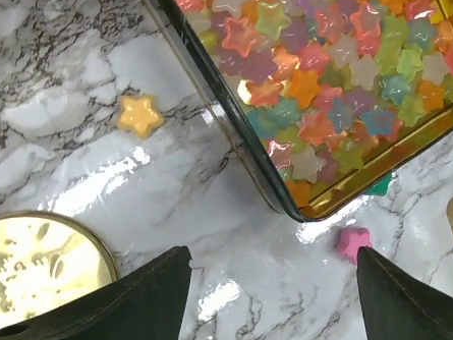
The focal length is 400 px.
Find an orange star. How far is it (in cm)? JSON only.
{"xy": [305, 89], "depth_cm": 23.4}
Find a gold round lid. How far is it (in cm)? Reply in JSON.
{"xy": [26, 263], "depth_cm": 19.9}
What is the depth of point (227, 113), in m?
0.19
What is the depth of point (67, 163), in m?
0.21
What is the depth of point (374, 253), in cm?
13.2
